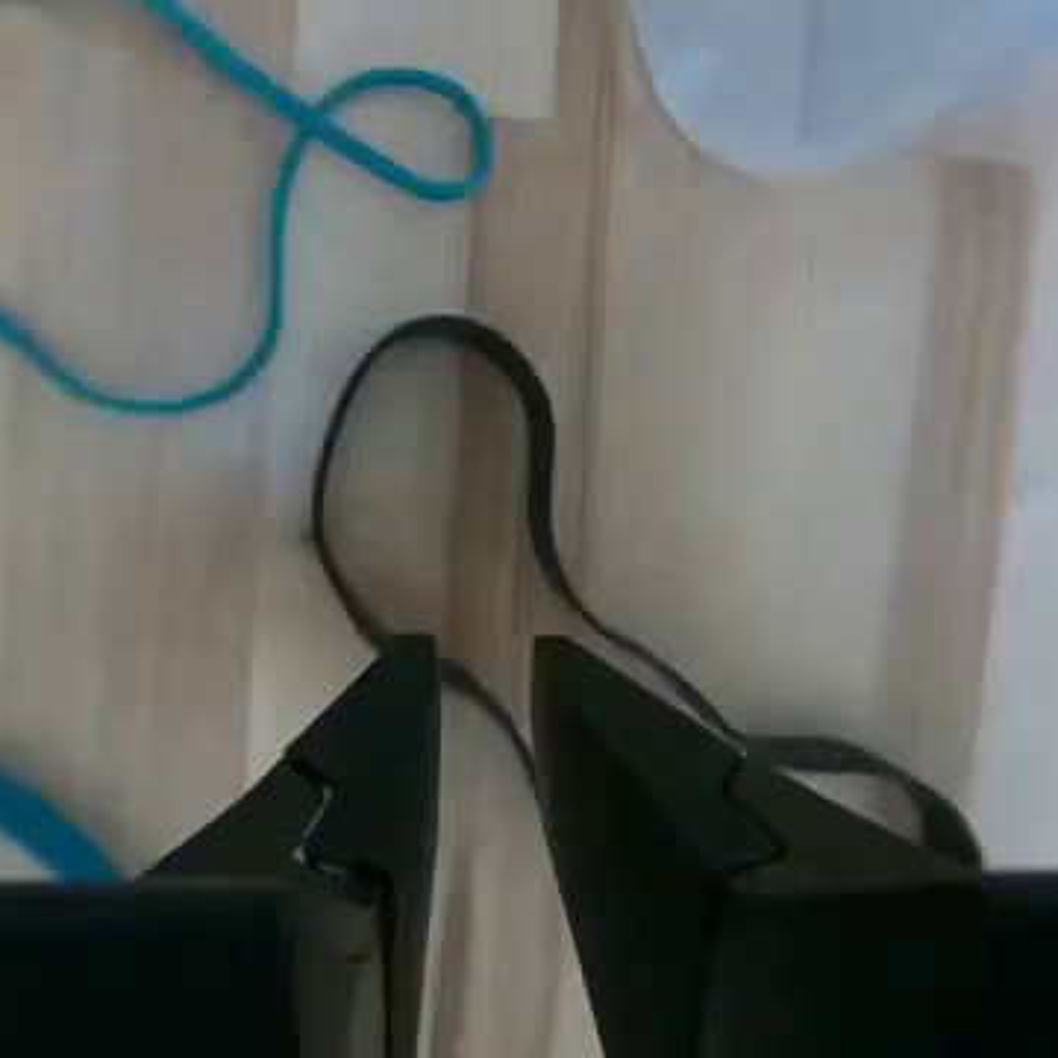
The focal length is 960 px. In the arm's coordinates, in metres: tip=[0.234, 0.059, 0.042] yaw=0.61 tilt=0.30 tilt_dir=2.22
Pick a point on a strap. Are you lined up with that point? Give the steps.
Strap: at (812, 753)
Where the gripper would land: (477, 608)
Error right in the picture ≈ 0.060 m
Error up in the picture ≈ -0.026 m
Picture right, in the arm's axes = (cos(yaw), sin(yaw)) = (cos(0.61), sin(0.61)) = (0.820, 0.573)
Picture up, in the arm's axes = (-sin(yaw), cos(yaw)) = (-0.573, 0.820)
Move = error right · picture right + error up · picture up = 0.060 · (0.820, 0.573) + (-0.026) · (-0.573, 0.820) = (0.064, 0.013) m
Goal = tip + move = (0.234, 0.059) + (0.064, 0.013) = (0.298, 0.072) m
Distance to move = √(0.064² + 0.013²) = 0.065 m
Lined up (within 0.02 m)? 0.065 ≥ 0.02, so no
